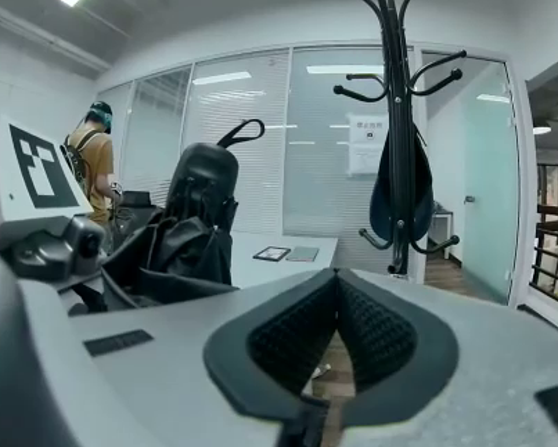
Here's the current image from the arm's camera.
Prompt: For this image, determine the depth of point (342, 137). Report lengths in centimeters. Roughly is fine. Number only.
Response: 145

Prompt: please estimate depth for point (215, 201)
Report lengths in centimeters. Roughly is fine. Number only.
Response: 12

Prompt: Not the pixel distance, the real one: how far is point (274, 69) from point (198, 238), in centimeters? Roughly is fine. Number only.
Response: 197

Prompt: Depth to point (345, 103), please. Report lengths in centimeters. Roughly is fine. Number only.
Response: 138

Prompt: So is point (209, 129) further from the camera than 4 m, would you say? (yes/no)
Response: No

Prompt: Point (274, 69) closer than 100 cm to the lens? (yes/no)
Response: No

